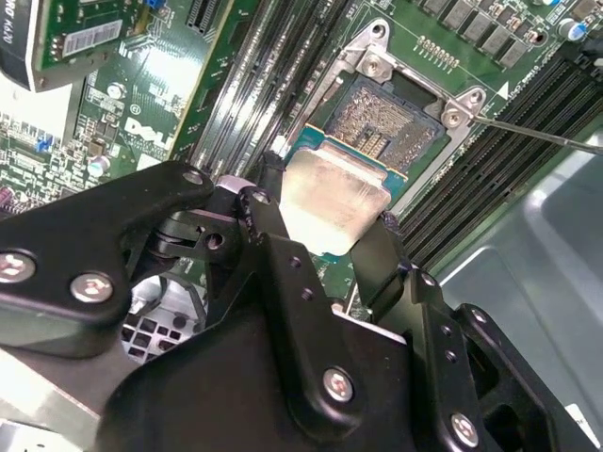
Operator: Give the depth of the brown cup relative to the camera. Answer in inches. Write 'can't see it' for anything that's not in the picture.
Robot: can't see it
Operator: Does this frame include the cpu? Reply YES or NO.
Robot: YES
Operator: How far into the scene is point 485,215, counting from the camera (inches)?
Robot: 8.3
